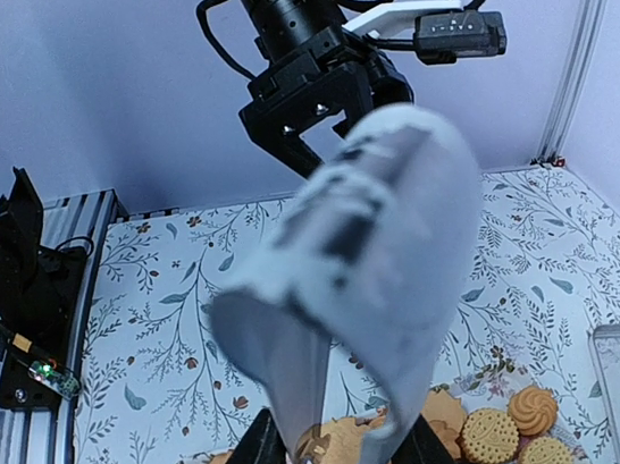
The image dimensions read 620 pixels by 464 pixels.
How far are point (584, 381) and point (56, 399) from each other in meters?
0.466

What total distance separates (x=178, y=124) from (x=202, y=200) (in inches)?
4.80

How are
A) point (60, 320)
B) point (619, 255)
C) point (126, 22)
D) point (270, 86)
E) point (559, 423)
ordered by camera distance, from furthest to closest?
point (619, 255), point (126, 22), point (60, 320), point (559, 423), point (270, 86)

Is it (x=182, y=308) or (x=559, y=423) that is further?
(x=182, y=308)

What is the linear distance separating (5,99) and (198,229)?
32.0 centimetres

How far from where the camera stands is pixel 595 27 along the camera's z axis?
434 mm

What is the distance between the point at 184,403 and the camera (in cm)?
27.8

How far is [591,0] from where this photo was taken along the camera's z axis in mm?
410

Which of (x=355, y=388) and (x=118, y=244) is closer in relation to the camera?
(x=355, y=388)

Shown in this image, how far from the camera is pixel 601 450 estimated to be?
0.222 m

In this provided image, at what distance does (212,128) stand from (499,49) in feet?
1.224

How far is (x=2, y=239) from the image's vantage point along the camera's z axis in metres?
0.231

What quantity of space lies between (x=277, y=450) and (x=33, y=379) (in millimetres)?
310

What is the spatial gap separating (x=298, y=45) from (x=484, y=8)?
377mm

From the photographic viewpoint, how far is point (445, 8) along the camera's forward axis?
0.184 metres

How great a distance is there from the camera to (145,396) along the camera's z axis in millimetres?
279

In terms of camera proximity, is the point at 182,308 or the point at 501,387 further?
the point at 182,308

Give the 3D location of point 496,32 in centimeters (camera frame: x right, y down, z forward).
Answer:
(10.4, -11.3, 18.0)

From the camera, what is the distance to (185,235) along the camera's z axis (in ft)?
1.400

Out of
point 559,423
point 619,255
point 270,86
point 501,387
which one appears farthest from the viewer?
point 619,255

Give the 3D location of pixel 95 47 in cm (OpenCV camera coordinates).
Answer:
(-25.4, -21.3, 37.1)

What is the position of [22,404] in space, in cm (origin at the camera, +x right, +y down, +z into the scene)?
(-25.0, 14.8, 24.8)

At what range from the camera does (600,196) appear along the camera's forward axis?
0.495 m
